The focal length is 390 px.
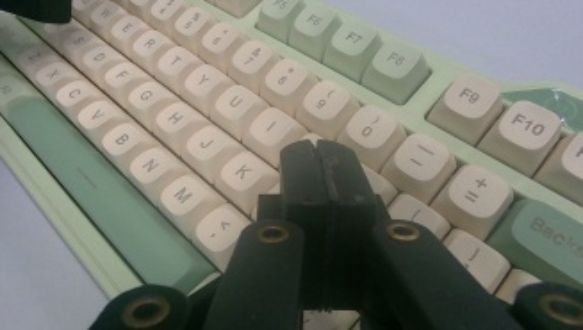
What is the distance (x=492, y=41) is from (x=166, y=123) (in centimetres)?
15.8

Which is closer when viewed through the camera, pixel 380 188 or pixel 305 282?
pixel 305 282

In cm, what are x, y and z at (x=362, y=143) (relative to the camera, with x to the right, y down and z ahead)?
(2.3, -0.7, 12.5)

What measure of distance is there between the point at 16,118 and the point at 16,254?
56 millimetres

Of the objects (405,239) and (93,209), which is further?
(93,209)

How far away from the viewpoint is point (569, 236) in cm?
10.0

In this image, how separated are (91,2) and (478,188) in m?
0.193

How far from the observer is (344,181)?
3.24 inches

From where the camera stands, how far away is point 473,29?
196mm

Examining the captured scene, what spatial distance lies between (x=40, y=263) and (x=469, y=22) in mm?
227

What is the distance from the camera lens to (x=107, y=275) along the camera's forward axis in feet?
0.404

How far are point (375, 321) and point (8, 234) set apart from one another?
16.3 cm

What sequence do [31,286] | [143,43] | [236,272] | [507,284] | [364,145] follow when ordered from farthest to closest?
[143,43], [31,286], [364,145], [507,284], [236,272]

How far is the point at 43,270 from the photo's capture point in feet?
0.496

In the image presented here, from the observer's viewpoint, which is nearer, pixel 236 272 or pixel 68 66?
pixel 236 272

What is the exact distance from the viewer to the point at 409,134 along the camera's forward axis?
0.133 m

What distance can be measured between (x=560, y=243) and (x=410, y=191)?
40mm

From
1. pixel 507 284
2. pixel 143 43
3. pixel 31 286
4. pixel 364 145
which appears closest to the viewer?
pixel 507 284

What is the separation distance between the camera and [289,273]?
6.1 cm

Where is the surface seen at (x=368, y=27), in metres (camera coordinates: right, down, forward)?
(0.028, -0.051, 0.145)

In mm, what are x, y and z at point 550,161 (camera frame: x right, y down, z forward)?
(75, -1, 113)

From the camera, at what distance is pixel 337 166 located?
87 millimetres

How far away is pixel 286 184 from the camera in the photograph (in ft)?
0.272
